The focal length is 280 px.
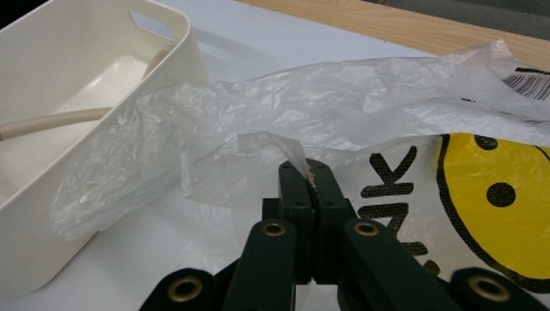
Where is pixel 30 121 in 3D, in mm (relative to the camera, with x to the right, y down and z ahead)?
(-219, -31, 251)

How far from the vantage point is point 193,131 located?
213 millimetres

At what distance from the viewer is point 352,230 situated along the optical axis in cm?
6.9

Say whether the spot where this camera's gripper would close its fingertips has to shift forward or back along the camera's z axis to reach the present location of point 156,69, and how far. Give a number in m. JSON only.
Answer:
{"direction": "forward", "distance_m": 0.104}

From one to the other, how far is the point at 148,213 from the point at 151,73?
12.5 cm

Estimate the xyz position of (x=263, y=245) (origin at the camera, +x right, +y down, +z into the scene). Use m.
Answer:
(-0.002, 0.021, 0.065)

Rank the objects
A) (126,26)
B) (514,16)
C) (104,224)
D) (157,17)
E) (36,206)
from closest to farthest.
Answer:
1. (36,206)
2. (104,224)
3. (157,17)
4. (126,26)
5. (514,16)

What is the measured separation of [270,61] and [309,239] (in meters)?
0.294

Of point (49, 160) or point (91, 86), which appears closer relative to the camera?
point (49, 160)

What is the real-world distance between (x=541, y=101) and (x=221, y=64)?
318 mm

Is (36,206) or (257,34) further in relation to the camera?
(257,34)

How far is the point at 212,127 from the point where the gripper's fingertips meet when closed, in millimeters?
118

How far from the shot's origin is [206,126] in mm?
213

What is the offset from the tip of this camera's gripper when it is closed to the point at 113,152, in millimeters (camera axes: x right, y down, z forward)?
(-126, -9, 91)

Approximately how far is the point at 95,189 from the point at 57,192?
0.072 feet

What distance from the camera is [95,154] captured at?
19.8 cm

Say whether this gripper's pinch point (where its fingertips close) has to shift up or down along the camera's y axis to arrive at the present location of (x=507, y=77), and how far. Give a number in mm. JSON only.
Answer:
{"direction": "up", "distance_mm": 76}

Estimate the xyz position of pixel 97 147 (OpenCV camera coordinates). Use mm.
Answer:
(-124, -6, 197)

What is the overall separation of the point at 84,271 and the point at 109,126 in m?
0.132

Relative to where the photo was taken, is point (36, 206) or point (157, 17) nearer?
point (36, 206)

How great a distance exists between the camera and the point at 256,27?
1.240ft

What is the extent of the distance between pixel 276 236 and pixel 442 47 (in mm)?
367

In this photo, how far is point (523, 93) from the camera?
23.8cm

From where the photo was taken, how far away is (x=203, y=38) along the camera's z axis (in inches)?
15.11

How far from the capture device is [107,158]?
0.202 meters

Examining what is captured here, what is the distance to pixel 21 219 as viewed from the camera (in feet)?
0.589

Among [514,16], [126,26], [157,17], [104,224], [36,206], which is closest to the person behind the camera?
[36,206]
